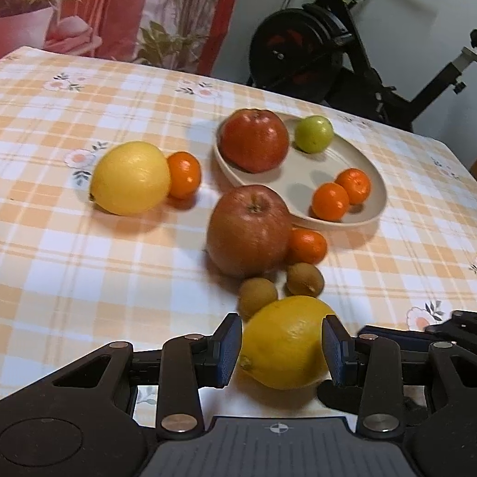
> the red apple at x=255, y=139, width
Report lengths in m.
0.072m
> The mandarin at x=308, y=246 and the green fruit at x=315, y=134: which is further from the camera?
The green fruit
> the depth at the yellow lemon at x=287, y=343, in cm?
16.2cm
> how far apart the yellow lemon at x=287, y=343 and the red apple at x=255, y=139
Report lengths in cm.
20.6cm
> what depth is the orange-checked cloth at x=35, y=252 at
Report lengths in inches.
7.9in
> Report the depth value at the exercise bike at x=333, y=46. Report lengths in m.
1.195m
